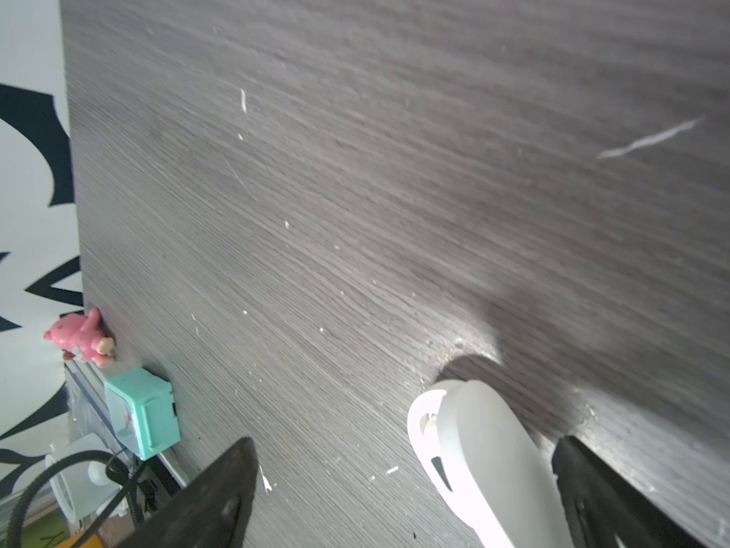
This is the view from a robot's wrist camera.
(1) Starting at the middle of the photo, does the path to the pink toy head away from or towards the right border?
Solution: away from
(2) Looking through the wrist camera, on which side of the gripper would you find the teal clock: right or left?
Solution: left
